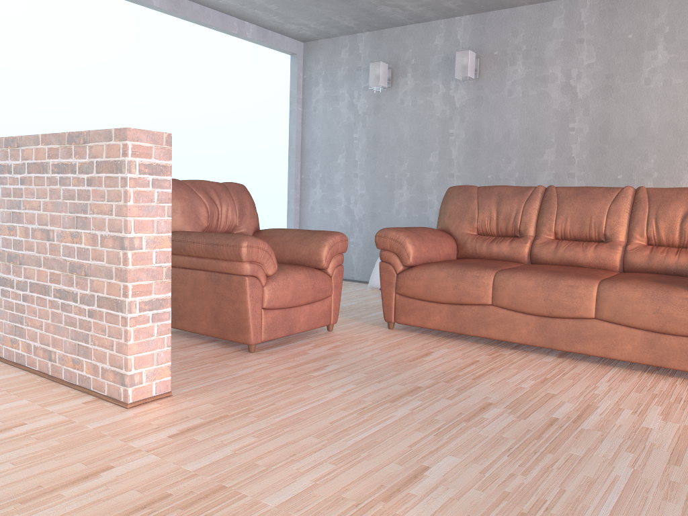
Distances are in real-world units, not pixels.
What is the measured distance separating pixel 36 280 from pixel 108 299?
0.54m

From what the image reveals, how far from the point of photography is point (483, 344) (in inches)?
138

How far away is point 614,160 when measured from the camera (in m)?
4.60

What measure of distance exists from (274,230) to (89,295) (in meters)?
1.68

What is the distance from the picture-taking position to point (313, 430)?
2116 mm

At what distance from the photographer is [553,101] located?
190 inches

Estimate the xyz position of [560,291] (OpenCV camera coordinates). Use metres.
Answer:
(1.15, 0.18, 3.16)

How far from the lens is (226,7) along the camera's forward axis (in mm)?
5216

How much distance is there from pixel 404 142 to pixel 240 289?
3.08 meters

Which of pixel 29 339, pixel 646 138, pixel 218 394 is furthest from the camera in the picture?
pixel 646 138

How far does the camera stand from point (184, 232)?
3287 mm

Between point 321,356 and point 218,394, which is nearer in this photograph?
point 218,394

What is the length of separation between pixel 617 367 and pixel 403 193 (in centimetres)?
298

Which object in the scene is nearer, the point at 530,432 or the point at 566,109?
the point at 530,432

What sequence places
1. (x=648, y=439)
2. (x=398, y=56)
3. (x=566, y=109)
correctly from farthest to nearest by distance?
1. (x=398, y=56)
2. (x=566, y=109)
3. (x=648, y=439)

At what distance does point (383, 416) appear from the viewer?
227cm

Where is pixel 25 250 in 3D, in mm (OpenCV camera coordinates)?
(-1419, -34, 2657)

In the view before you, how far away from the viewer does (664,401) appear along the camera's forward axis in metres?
2.56

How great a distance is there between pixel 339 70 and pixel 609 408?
179 inches

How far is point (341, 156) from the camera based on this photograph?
6.09 m

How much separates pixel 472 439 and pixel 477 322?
1.45 m

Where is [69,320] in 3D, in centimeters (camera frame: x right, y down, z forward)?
(-114, 26, 248)

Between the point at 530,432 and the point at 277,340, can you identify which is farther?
the point at 277,340
